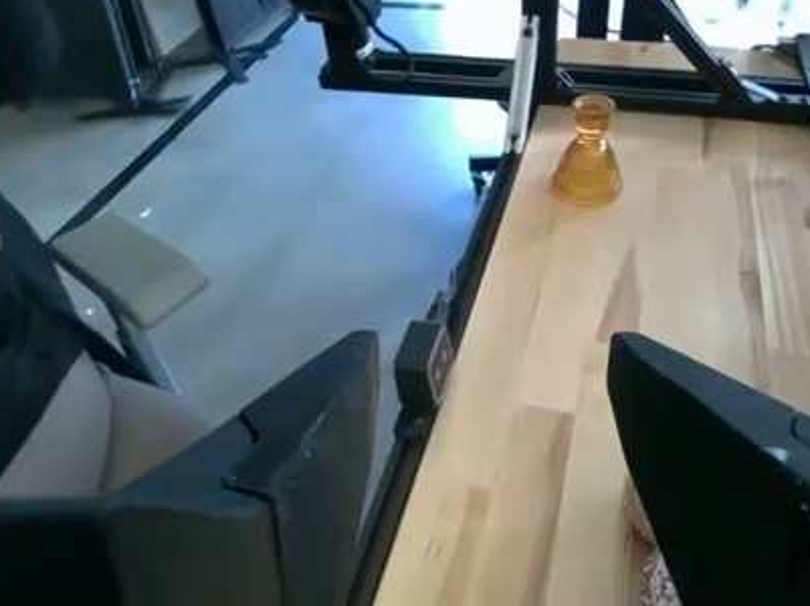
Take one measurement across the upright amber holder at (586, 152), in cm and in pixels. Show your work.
Real size ~ 10.5 cm
Edges: (586, 95), (586, 207)
Size in pixels = 207 - 95 = 112 px
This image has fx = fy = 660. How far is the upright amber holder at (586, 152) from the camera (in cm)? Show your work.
Distance = focal length * real size / size in pixels = 660 * 10.5 / 112 = 61.9 cm
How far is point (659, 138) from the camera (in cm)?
71.5
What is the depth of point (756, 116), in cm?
72.1
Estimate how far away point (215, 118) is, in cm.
269.9
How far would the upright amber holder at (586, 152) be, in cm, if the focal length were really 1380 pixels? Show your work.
Distance = focal length * real size / size in pixels = 1380 * 10.5 / 112 = 129.4 cm
